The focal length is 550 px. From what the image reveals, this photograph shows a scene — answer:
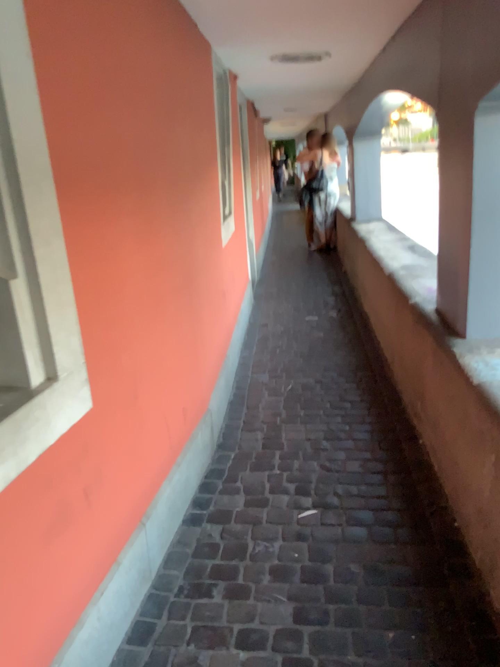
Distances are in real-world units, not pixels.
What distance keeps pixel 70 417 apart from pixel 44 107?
731mm

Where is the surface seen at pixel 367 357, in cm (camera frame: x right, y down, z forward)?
(81, 21, 376)

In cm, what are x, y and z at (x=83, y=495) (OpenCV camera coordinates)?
(-44, 45, 145)

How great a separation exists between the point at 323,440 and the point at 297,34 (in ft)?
6.86

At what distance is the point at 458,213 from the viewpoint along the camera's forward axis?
6.80 feet

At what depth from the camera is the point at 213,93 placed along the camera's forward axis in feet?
10.8

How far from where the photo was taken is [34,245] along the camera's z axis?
1.24 meters

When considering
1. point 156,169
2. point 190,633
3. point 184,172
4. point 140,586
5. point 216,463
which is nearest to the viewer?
point 190,633

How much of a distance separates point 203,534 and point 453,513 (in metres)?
0.92

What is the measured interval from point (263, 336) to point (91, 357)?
290cm

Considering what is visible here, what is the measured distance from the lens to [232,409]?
3061 mm

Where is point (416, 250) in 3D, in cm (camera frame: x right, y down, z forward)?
(125, -57, 408)

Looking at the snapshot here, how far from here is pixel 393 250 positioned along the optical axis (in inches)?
165

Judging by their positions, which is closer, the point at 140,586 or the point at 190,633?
the point at 190,633

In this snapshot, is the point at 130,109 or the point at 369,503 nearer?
the point at 130,109

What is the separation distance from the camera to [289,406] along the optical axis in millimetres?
3064

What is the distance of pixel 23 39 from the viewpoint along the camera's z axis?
1.17 m

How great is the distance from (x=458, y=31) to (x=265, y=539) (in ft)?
6.38

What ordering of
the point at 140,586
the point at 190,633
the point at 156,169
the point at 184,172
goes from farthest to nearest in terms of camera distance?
the point at 184,172, the point at 156,169, the point at 140,586, the point at 190,633

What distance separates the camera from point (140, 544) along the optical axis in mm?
1764

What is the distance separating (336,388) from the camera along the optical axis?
3.28m

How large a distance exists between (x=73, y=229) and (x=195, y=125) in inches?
53.7

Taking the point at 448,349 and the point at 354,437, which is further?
the point at 354,437
